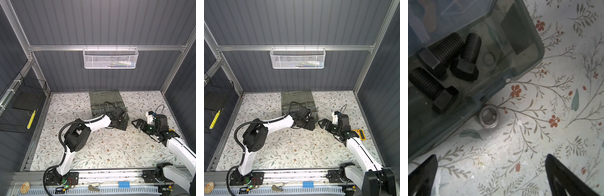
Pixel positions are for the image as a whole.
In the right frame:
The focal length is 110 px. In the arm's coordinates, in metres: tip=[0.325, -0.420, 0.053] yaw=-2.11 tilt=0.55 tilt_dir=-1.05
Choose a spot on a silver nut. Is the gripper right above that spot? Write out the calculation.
Silver nut: pixel (489, 116)
Spot straight below the gripper: (480, 144)
Error right in the image ≈ 0.010 m
Error up in the image ≈ 0.030 m
Image right, in the arm's axes = (cos(yaw), sin(yaw)) = (cos(-2.11), sin(-2.11)) = (-0.513, -0.858)
Image up, in the arm's axes = (-sin(yaw), cos(yaw)) = (0.858, -0.513)
Move = error right · image right + error up · image up = 0.010 · (-0.513, -0.858) + 0.030 · (0.858, -0.513) = (0.021, -0.024) m
New position = tip + move = (0.325, -0.420) + (0.021, -0.024) = (0.346, -0.444) m
Distance to move = √(0.021² + (-0.024)²) = 0.032 m
Lined up (within 0.02 m)? 0.032 ≥ 0.02, so no
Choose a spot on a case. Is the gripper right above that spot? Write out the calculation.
Case: pixel (540, 50)
Spot straight below the gripper: (480, 144)
Error right in the image ≈ 0.040 m
Error up in the image ≈ 0.088 m
Image right, in the arm's axes = (cos(yaw), sin(yaw)) = (cos(-2.11), sin(-2.11)) = (-0.513, -0.858)
Image up, in the arm's axes = (-sin(yaw), cos(yaw)) = (0.858, -0.513)
Move = error right · image right + error up · image up = 0.040 · (-0.513, -0.858) + 0.088 · (0.858, -0.513) = (0.055, -0.079) m
New position = tip + move = (0.325, -0.420) + (0.055, -0.079) = (0.380, -0.499) m
Distance to move = √(0.055² + (-0.079)²) = 0.096 m
Lined up (within 0.02 m)? 0.096 ≥ 0.02, so no
